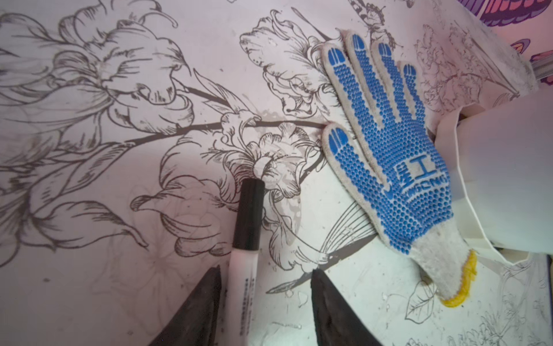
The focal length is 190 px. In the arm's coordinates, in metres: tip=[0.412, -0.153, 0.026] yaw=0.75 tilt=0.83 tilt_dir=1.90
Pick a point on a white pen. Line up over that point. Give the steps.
White pen: at (242, 267)
Going straight down, the gripper lands at: (253, 275)
Error right in the picture ≈ -0.011 m
Error up in the picture ≈ 0.007 m
Picture right, in the arm's axes = (cos(yaw), sin(yaw)) = (cos(0.75), sin(0.75)) = (0.732, 0.682)
Picture up, in the arm's axes = (-sin(yaw), cos(yaw)) = (-0.682, 0.732)
Move = error right · picture right + error up · picture up = -0.011 · (0.732, 0.682) + 0.007 · (-0.682, 0.732) = (-0.013, -0.002) m
Goal = tip + move = (0.412, -0.153) + (-0.013, -0.002) = (0.399, -0.155) m
Length of the move = √((-0.013)² + (-0.002)²) = 0.013 m
Lined up before moving (within 0.02 m)? 0.013 < 0.02, so yes
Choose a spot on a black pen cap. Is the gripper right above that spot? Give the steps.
Black pen cap: at (250, 207)
Going straight down, the gripper lands at: (253, 275)
Error right in the picture ≈ -0.008 m
Error up in the picture ≈ 0.033 m
Picture right, in the arm's axes = (cos(yaw), sin(yaw)) = (cos(0.75), sin(0.75)) = (0.732, 0.682)
Picture up, in the arm's axes = (-sin(yaw), cos(yaw)) = (-0.682, 0.732)
Move = error right · picture right + error up · picture up = -0.008 · (0.732, 0.682) + 0.033 · (-0.682, 0.732) = (-0.028, 0.019) m
Goal = tip + move = (0.412, -0.153) + (-0.028, 0.019) = (0.384, -0.134) m
Length of the move = √((-0.028)² + 0.019²) = 0.034 m
Lined up (within 0.02 m)? 0.034 ≥ 0.02, so no
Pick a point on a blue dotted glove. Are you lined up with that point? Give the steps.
Blue dotted glove: at (396, 179)
Going straight down, the gripper lands at: (253, 275)
Error right in the picture ≈ 0.124 m
Error up in the picture ≈ 0.060 m
Picture right, in the arm's axes = (cos(yaw), sin(yaw)) = (cos(0.75), sin(0.75)) = (0.732, 0.682)
Picture up, in the arm's axes = (-sin(yaw), cos(yaw)) = (-0.682, 0.732)
Move = error right · picture right + error up · picture up = 0.124 · (0.732, 0.682) + 0.060 · (-0.682, 0.732) = (0.050, 0.128) m
Goal = tip + move = (0.412, -0.153) + (0.050, 0.128) = (0.462, -0.025) m
Length of the move = √(0.050² + 0.128²) = 0.137 m
Lined up (within 0.02 m)? 0.137 ≥ 0.02, so no
